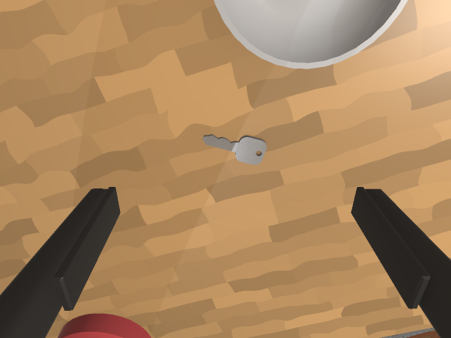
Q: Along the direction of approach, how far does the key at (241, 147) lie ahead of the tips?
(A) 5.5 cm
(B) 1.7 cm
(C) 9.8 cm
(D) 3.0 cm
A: C
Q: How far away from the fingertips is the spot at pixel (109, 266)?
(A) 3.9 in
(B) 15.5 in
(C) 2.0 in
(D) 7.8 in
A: D
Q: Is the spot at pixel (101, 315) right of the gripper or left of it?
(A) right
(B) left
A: B
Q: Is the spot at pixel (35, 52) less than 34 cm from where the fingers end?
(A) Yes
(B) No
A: A
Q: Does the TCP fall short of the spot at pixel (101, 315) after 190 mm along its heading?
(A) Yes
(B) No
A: B
